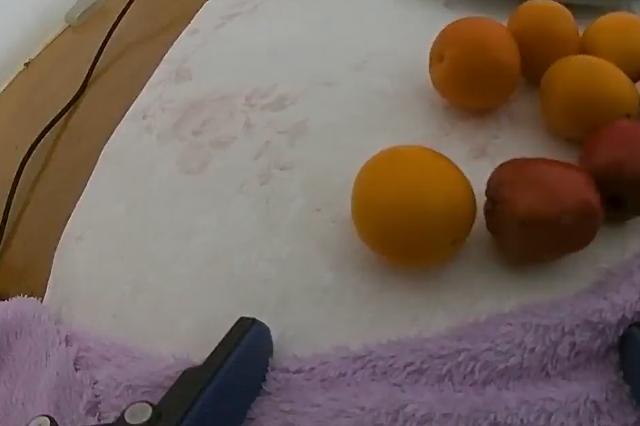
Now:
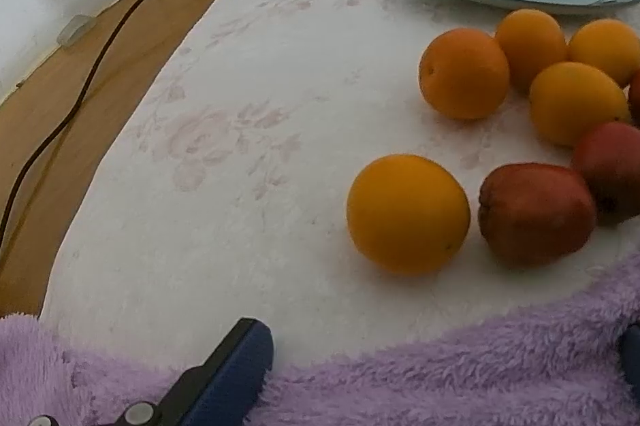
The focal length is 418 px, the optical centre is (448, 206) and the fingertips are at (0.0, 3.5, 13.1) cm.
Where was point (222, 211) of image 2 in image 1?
[227, 197]
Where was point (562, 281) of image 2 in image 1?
[567, 278]
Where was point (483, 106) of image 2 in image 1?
[493, 97]
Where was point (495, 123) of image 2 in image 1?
[505, 114]
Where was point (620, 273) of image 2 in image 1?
[625, 273]
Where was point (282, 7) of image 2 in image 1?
out of view
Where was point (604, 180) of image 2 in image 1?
[612, 179]
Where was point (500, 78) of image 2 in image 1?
[511, 69]
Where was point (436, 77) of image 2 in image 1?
[446, 66]
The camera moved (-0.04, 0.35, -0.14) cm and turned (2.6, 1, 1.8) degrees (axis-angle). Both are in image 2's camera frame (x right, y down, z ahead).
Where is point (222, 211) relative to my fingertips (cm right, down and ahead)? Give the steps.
Same point in image 1: (227, 197)
Lens distortion: too large to triangulate
Estimated depth ≈ 13.6 cm
Right of the camera ≈ -8.2 cm
Down from the camera ≈ 0.2 cm
From the fingertips = (right, down, depth) − fingertips = (-8.2, 0.2, 13.6) − (0.0, 3.5, 13.1) = (-8.2, -3.3, 0.5) cm
Would closing now pinch that exact spot? no
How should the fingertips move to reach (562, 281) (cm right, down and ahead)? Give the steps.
Same point in image 1: (567, 278)
Lens distortion: small
Corrected for the turn = (567, 278) rotated by (-2.6, -1, -1.8) degrees = (563, 294)
Parallax in y = 294 − 281 = 13 px
Pixels from centre = 294 − 206 = 88 px
Depth = (focal length × move down − pixels from centre × move ahead) ÷ parallax = (418 × 0.35 − 88 × (-0.14)) ÷ 13 = (146.3 − (-12.32)) ÷ 13 = 158.62 ÷ 13 = 12.2 cm
Right of the camera ≈ 3.5 cm
Down from the camera ≈ 2.3 cm
From the fingertips = (right, down, depth) − fingertips = (3.5, 2.3, 12.2) − (0.0, 3.5, 13.1) = (3.5, -1.2, -0.9) cm
Would closing now pinch that exact spot? maybe
